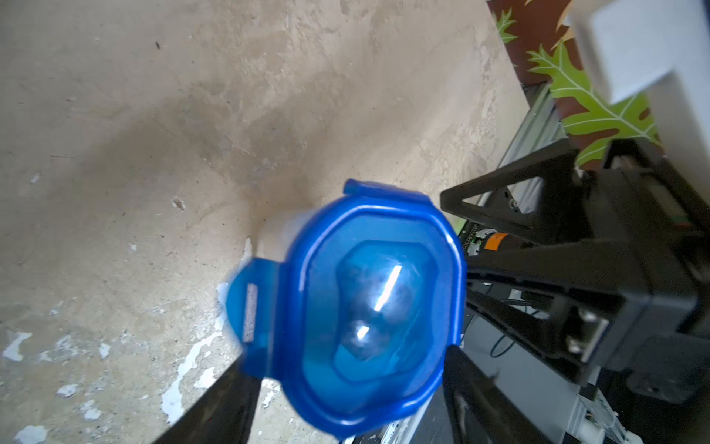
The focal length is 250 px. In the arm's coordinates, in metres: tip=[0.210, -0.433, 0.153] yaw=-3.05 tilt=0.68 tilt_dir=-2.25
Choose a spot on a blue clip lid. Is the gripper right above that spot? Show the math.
Blue clip lid: at (369, 308)
Going straight down, the gripper lands at: (353, 360)
Offset right in the image ≈ 0.002 m
Offset up in the image ≈ 0.020 m
Image right, in the arm's axes = (cos(yaw), sin(yaw)) = (cos(-3.05), sin(-3.05)) = (-0.996, -0.091)
Image up, in the arm's axes = (-sin(yaw), cos(yaw)) = (0.091, -0.996)
Move = offset right × image right + offset up × image up = 0.002 × (-0.996, -0.091) + 0.020 × (0.091, -0.996) = (0.000, -0.020) m
Goal = tip + move = (0.210, -0.433) + (0.000, -0.020) = (0.210, -0.453) m
Distance to move = √(0.000² + (-0.020)²) = 0.02000 m
Lined up (within 0.02 m)? 0.02000 ≥ 0.02, so no
